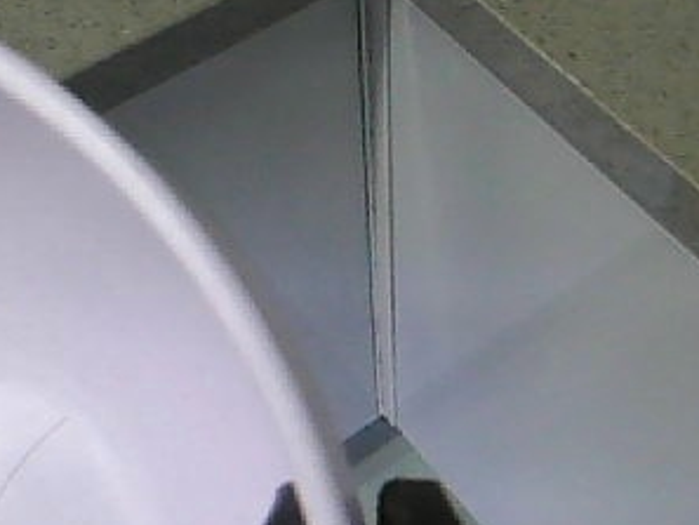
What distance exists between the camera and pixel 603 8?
62.5 centimetres

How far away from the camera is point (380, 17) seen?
76.6 centimetres

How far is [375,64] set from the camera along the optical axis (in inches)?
32.01

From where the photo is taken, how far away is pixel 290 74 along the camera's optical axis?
768mm

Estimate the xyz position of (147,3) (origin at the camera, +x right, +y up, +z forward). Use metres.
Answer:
(-0.113, 0.144, 0.648)

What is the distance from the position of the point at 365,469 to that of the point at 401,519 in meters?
1.292

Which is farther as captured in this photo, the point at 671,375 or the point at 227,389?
the point at 671,375

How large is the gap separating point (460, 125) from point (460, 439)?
0.458 meters

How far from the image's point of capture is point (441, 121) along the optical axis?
30.29 inches

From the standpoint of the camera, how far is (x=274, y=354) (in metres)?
0.107

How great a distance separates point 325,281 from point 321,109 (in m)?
0.223

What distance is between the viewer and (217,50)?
676 mm

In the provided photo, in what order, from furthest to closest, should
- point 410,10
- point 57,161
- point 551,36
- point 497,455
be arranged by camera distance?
1. point 497,455
2. point 410,10
3. point 551,36
4. point 57,161

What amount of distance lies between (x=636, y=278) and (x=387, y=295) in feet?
1.389

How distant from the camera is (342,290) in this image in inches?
41.19

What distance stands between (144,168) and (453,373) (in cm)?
93.3

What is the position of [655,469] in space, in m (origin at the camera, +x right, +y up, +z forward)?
(0.206, -0.140, 0.779)

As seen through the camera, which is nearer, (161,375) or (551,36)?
(161,375)

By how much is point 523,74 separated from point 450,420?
542 millimetres

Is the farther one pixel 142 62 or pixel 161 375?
pixel 142 62

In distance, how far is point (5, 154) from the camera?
140mm

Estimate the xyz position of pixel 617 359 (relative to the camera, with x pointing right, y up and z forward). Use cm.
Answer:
(17.1, -6.2, 73.5)

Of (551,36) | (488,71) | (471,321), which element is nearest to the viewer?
(551,36)
